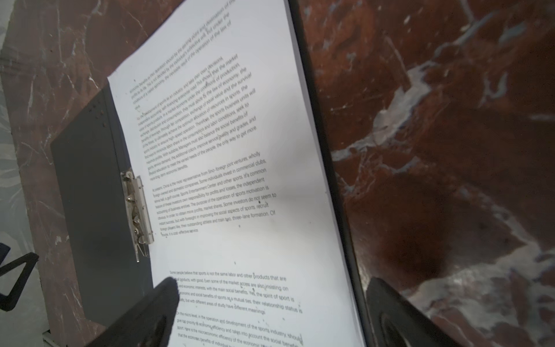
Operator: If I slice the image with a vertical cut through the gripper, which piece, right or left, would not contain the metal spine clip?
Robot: right
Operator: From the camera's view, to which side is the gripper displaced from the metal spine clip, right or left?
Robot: right
